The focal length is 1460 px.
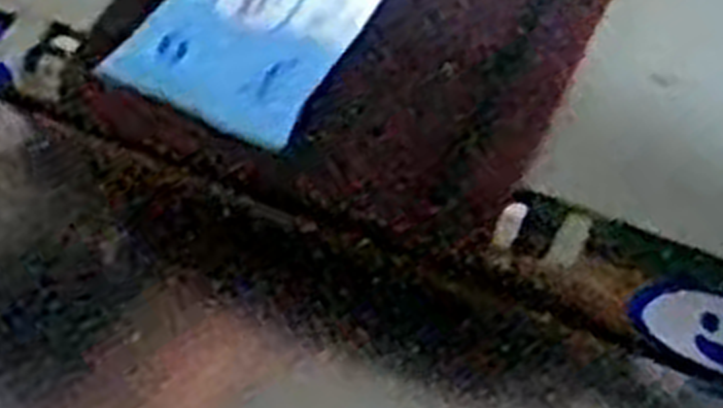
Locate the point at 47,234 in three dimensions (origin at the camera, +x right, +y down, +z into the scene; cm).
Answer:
(-17.1, 1.6, 83.0)

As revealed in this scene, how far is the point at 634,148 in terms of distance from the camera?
691mm

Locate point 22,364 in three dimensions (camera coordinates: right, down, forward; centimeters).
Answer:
(-19.0, 9.0, 86.0)

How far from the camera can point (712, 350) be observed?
64.3 centimetres

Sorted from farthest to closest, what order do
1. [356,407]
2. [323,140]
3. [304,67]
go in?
[356,407]
[323,140]
[304,67]

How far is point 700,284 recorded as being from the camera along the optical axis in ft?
2.01

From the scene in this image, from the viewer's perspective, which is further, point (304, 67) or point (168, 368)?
point (168, 368)

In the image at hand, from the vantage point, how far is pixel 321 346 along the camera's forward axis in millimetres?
802

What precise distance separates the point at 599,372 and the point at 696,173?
0.375 ft

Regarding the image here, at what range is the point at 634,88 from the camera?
2.197 feet

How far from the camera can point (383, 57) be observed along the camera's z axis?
730 millimetres

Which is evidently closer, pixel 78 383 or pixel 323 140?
pixel 323 140

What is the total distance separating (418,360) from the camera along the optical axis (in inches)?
30.61

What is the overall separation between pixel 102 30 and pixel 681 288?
1.023 feet

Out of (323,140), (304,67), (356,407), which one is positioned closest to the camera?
(304,67)

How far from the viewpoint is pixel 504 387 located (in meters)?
0.76

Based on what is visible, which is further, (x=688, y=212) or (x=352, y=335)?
(x=352, y=335)

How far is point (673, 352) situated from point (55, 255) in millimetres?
356

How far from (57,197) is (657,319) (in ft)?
1.14

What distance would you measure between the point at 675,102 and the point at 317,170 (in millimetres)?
187

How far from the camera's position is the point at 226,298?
2.660ft

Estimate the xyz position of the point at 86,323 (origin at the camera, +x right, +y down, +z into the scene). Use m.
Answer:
(-0.152, 0.066, 0.844)

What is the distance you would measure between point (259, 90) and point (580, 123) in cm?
15.8
